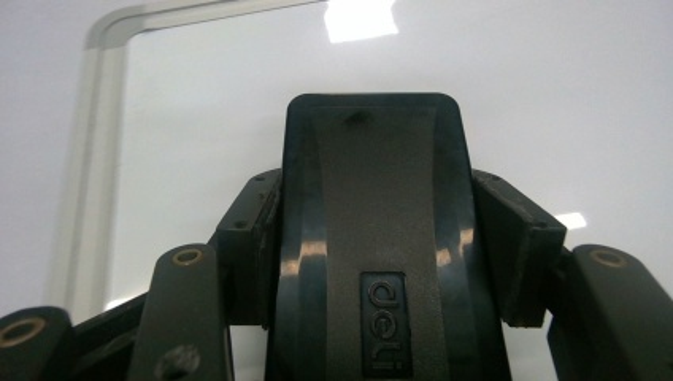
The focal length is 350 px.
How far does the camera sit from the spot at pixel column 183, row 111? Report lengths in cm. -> 13.8 cm.
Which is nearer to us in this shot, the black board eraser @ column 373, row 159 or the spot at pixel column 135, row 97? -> The black board eraser @ column 373, row 159.
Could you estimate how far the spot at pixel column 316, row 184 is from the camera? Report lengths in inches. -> 3.5 in.
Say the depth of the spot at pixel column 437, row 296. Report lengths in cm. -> 7.4 cm.
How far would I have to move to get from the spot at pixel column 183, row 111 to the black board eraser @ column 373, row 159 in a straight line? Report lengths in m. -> 0.089 m.
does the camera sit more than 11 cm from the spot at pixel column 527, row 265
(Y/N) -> N.
